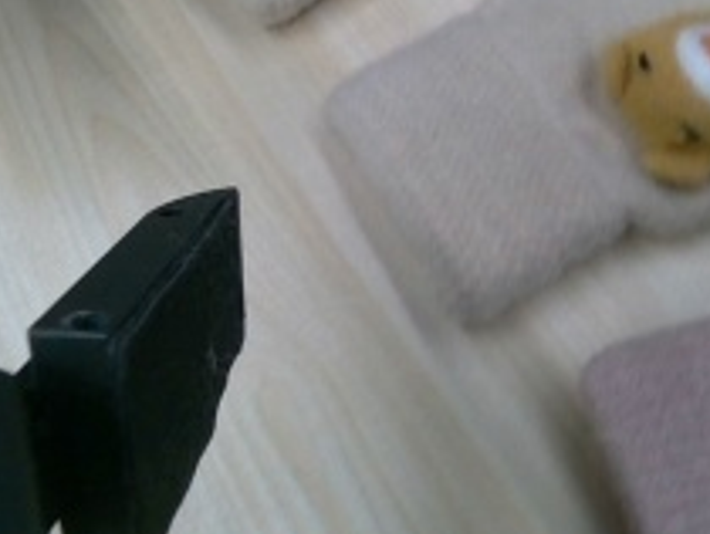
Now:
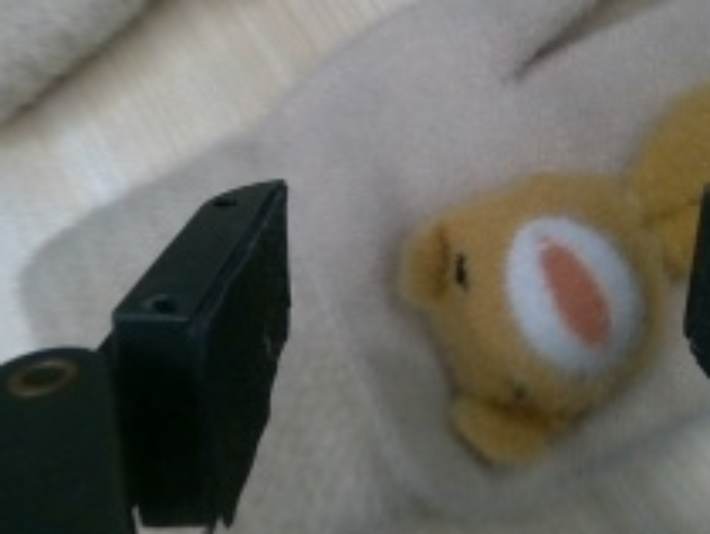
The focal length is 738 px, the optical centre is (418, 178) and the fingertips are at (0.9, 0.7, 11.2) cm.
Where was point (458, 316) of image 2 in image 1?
[643, 91]
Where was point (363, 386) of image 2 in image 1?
[579, 149]
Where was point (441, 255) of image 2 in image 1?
[626, 57]
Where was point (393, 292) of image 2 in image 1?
[589, 95]
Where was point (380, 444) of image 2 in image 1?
[597, 179]
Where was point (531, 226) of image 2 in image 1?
[688, 30]
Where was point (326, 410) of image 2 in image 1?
[557, 162]
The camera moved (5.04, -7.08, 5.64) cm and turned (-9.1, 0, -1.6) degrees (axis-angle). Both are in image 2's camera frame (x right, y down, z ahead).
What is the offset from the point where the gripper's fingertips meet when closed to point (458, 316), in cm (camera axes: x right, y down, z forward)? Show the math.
In image 1: (643, 91)
Lens distortion: small
With the camera's turn undone = (643, 91) rotated by (9.1, 0, 1.6) degrees = (654, -25)
Shift in y = -25 - 316 = -341 px
Pixels from centre = -25 - 178 = -203 px
Depth = (focal length * move down - pixels from centre * move ahead) / shift = (738 * (-7.08) - (-203) * 5.64) / (-341) = (-5225.04 - (-1144.92)) / (-341) = -4080.12 / (-341) = 12.0 cm
Right of the camera = (x - centre x) * depth / focal length = (458 - 418) * 12.0 / 738 = 0.7 cm
Down from the camera = (y - centre y) * depth / focal length = (316 - 178) * 12.0 / 738 = 2.2 cm
From the fingertips = (right, down, depth) - fingertips = (0.7, 2.2, 12.0) - (0.9, 0.7, 11.2) = (-0.2, 1.5, 0.8) cm
Between the fingers? maybe
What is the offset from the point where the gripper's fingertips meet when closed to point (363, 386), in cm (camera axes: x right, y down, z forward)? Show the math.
In image 1: (579, 149)
Lens distortion: small
With the camera's turn undone = (579, 149) rotated by (9.1, 0, 1.6) degrees = (584, 35)
Shift in y = 35 - 386 = -351 px
Pixels from centre = 35 - 178 = -143 px
Depth = (focal length * move down - pixels from centre * move ahead) / shift = (738 * (-7.08) - (-143) * 5.64) / (-351) = (-5225.04 - (-806.52)) / (-351) = -4418.52 / (-351) = 12.6 cm
Right of the camera = (x - centre x) * depth / focal length = (363 - 418) * 12.6 / 738 = -0.9 cm
Down from the camera = (y - centre y) * depth / focal length = (386 - 178) * 12.6 / 738 = 3.6 cm
From the fingertips = (right, down, depth) - fingertips = (-0.9, 3.6, 12.6) - (0.9, 0.7, 11.2) = (-1.8, 2.9, 1.4) cm
Between the fingers? no
